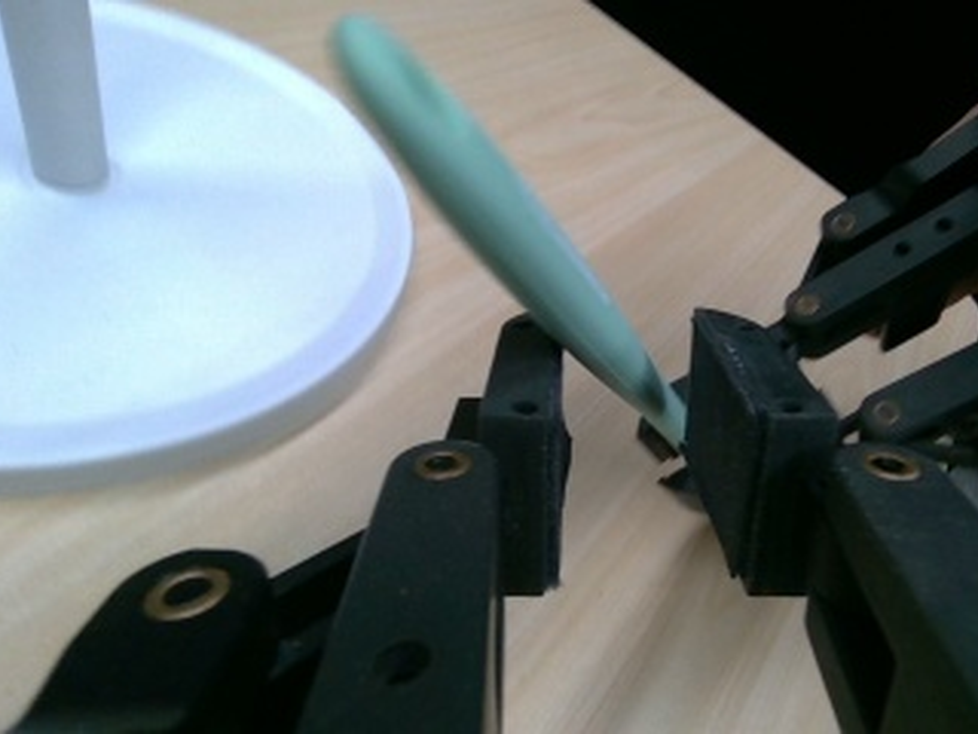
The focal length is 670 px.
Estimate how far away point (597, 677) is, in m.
0.183
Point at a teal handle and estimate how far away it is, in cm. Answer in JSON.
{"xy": [469, 178], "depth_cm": 8.0}
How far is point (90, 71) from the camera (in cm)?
18.0
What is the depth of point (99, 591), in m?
0.149
